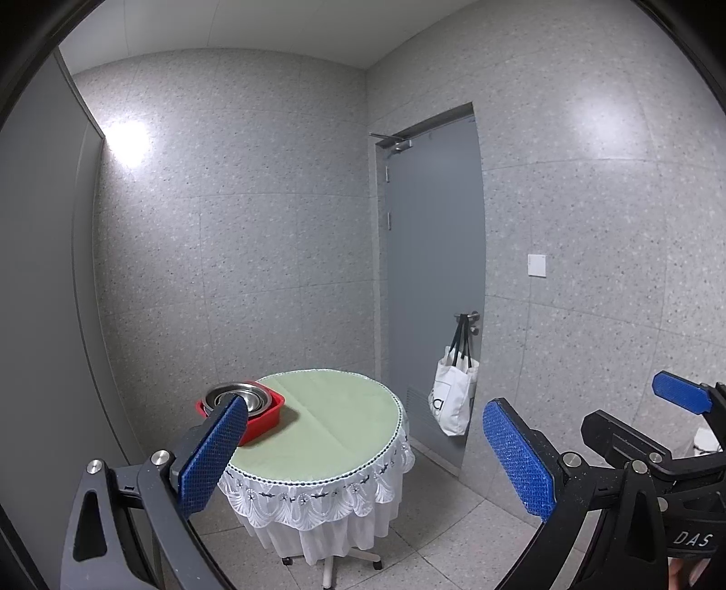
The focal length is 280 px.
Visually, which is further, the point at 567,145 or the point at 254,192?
the point at 254,192

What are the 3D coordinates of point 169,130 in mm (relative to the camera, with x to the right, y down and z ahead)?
(-1113, -1045, 1073)

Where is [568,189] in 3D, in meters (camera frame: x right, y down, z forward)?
(0.819, -0.485, 0.812)

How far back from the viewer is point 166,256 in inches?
50.93

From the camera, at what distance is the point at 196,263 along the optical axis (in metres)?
1.400

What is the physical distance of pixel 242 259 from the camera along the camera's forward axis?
60.40 inches

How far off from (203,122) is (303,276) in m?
1.194

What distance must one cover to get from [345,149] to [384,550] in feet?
7.669

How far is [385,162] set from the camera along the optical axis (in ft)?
6.026

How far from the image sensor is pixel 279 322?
1.747 meters

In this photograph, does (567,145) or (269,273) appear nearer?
(567,145)

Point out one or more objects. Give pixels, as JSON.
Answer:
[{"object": "tub", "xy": [268, 415]}]

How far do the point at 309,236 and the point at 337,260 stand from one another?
25.4 centimetres

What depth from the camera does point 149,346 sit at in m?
1.339

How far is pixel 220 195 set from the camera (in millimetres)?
1365

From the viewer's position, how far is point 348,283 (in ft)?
6.319

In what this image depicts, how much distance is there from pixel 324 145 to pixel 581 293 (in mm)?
1678

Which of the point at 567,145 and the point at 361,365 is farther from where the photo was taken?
the point at 361,365
